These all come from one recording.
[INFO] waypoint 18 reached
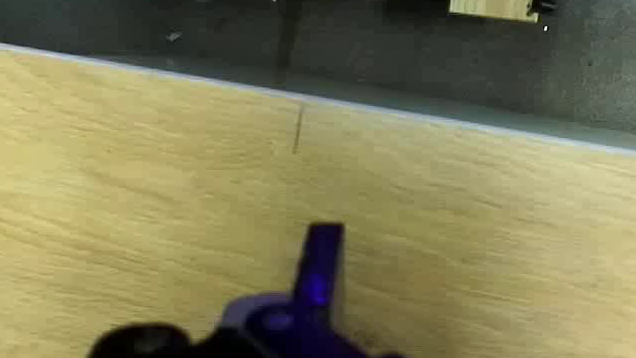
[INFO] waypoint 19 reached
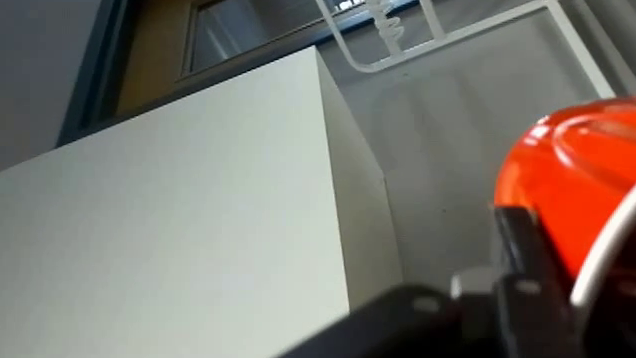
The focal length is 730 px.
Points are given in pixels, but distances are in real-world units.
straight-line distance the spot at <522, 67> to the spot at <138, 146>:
1199 millimeters
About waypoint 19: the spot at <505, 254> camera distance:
143 millimeters
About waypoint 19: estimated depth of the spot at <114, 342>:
1044 millimeters
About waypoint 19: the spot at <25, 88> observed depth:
2681 millimeters
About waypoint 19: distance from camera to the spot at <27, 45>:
2857 millimeters
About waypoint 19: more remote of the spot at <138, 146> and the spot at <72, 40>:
the spot at <72, 40>
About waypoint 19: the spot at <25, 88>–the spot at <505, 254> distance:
2767 millimeters
